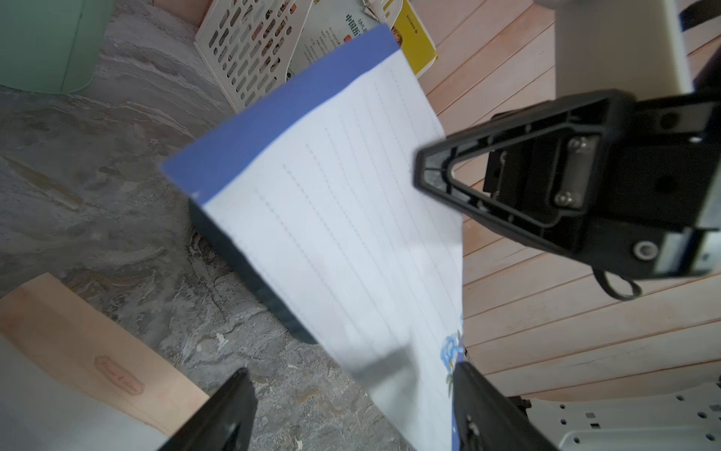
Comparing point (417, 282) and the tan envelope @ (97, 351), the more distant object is the tan envelope @ (97, 351).
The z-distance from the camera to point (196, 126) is 316 mm.
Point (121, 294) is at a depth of 193 mm.
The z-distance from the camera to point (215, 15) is 353 mm.
